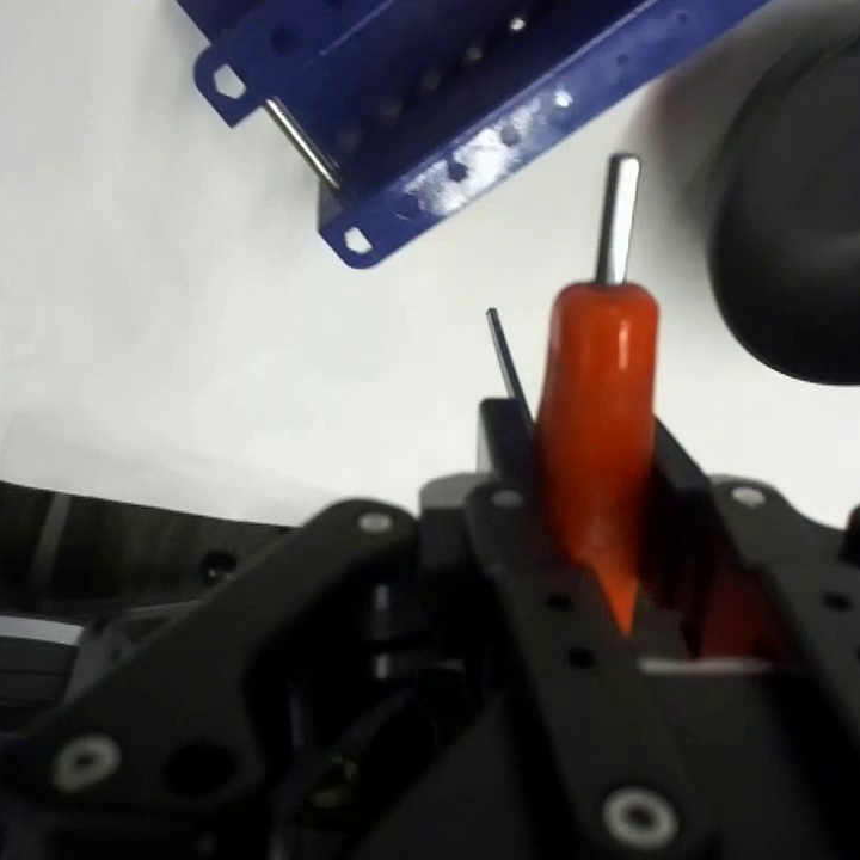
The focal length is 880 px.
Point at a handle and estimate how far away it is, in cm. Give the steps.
Location: (603, 382)
Edge pixels: (542, 390), (653, 396)
Apparent span = √((653 - 542)² + (396 - 390)²) = 111 px
Real span ≈ 1.7 cm
Distance from the camera = focal length · real span / apparent span = 880 · 1.7 / 111 = 13.5 cm
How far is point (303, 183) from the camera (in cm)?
39.2
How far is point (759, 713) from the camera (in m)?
0.09
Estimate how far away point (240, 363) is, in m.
0.44
